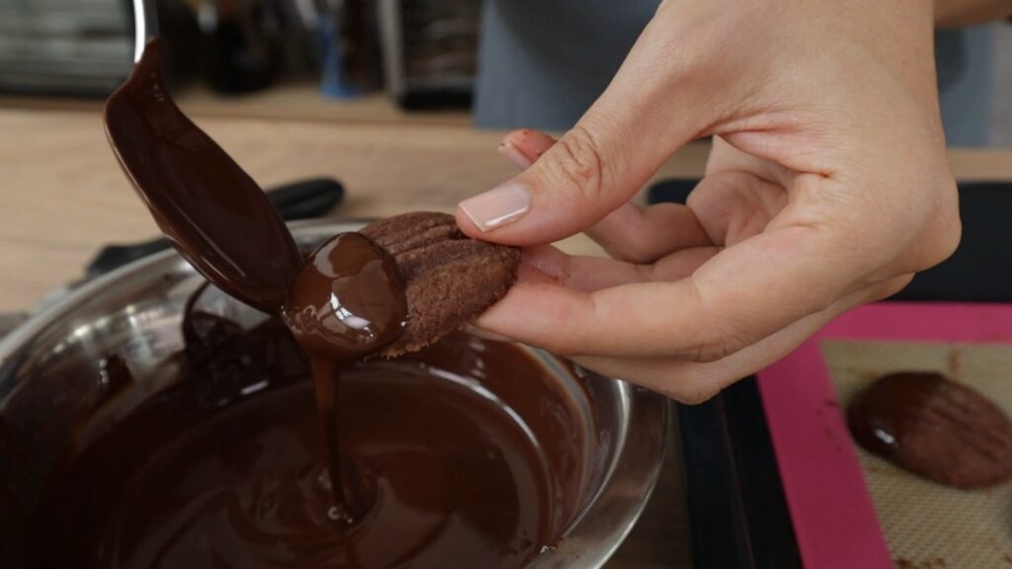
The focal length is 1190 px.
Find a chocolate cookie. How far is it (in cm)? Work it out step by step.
Location: (443, 275)
Opposite edges: (397, 215), (472, 317)
Size in the image = √((472 − 397)² + (317 − 215)²) = 127 px
Actual size ≈ 3.0 cm
Distance = focal length × actual size ÷ size in the image = 1190 × 3.0 ÷ 127 = 28.1 cm
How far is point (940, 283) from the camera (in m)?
0.38
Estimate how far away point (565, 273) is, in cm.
31.0
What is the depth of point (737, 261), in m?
0.27
